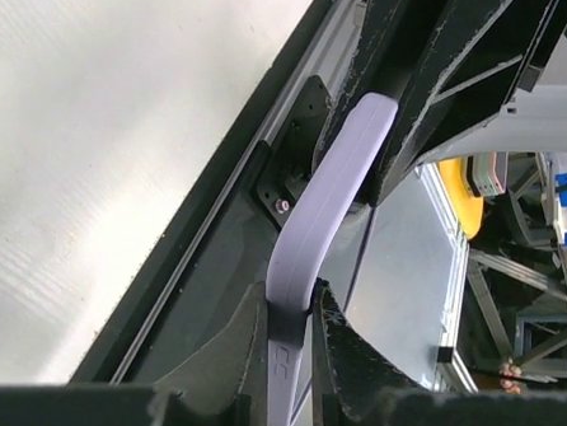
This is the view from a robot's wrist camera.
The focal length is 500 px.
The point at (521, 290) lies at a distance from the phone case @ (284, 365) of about 152.5 inches.
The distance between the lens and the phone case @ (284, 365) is 5.3 inches.
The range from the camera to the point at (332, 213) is 4.8 inches.
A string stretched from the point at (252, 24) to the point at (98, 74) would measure 7.9 inches.
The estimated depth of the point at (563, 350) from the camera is 129.6 inches.
